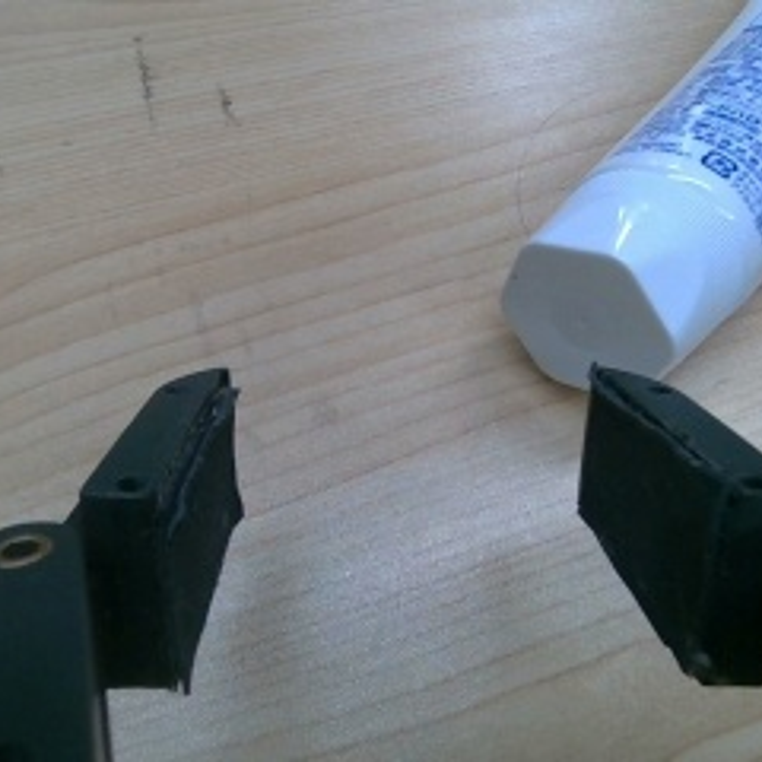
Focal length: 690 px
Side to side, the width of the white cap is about 44mm.
